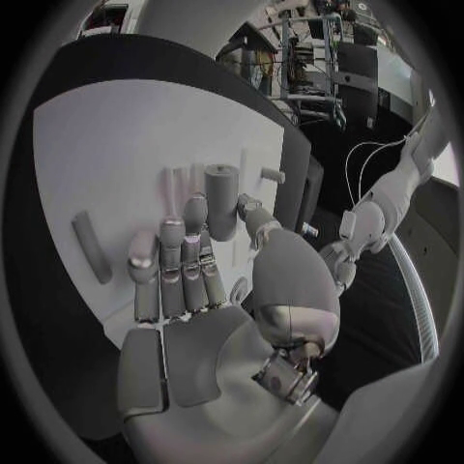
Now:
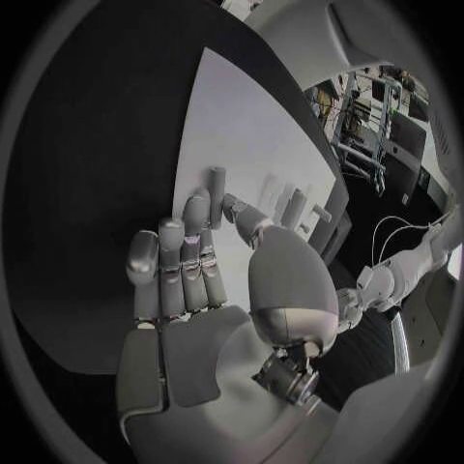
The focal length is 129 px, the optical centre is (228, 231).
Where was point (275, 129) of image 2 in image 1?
[147, 113]
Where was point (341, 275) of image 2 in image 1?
[327, 220]
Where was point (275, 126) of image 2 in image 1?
[148, 109]
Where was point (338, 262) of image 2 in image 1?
[320, 208]
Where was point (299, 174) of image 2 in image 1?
[218, 146]
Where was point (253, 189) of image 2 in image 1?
[148, 203]
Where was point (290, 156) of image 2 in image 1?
[191, 130]
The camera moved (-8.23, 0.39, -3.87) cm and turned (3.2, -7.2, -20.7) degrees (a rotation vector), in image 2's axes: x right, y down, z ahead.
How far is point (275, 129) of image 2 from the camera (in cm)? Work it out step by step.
Match in image 1: (147, 113)
Lens distortion: too large to triangulate
Depth by eye ≈ 13.1 cm
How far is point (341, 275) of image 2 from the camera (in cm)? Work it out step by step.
Match in image 1: (327, 220)
Lens distortion: too large to triangulate
Depth by eye ≈ 189.0 cm
